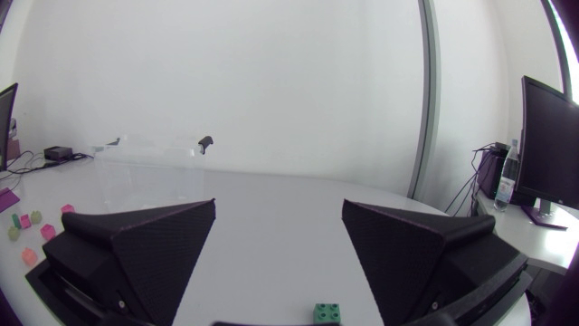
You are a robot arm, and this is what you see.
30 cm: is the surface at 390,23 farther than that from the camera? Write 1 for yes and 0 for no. 1
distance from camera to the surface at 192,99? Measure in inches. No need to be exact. 29 in
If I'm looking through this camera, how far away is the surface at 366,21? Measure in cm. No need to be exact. 71 cm
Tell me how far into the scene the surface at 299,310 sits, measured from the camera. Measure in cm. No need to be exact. 22 cm
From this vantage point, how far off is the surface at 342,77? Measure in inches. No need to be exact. 30 in
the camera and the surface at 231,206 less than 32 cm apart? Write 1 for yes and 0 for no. 0
